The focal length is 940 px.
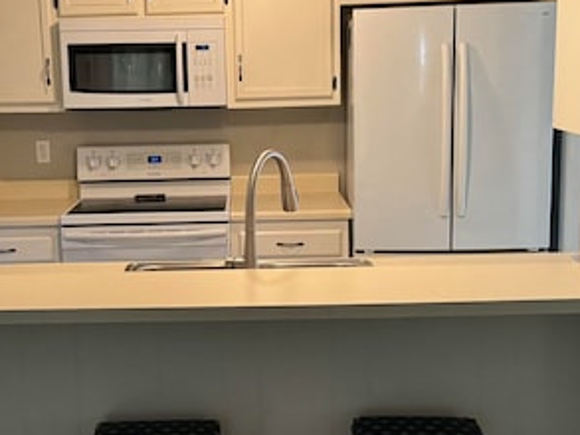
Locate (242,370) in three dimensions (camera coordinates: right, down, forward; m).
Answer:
(-0.13, 0.40, 2.45)

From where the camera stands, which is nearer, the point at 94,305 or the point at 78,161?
the point at 94,305

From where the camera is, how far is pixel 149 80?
410cm

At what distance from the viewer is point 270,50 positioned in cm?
416

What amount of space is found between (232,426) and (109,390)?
1.10 ft

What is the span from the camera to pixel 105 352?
2.43 meters

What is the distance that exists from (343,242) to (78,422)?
74.6 inches

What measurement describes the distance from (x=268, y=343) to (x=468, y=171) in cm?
180

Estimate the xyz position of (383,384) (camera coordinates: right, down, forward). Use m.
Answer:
(0.24, 0.44, 2.48)

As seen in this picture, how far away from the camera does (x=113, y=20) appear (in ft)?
13.3

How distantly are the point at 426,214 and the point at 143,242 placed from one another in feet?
3.99

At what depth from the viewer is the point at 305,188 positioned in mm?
4603

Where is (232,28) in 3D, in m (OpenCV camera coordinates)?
(-0.25, -0.83, 4.13)

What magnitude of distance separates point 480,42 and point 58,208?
199cm

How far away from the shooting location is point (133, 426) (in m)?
2.32

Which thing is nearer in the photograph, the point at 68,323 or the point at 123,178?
the point at 68,323

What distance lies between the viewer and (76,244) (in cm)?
400

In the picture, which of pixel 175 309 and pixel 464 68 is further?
pixel 464 68

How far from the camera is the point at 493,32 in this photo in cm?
390

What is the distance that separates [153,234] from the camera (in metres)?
4.03

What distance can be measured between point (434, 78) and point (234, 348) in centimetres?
190
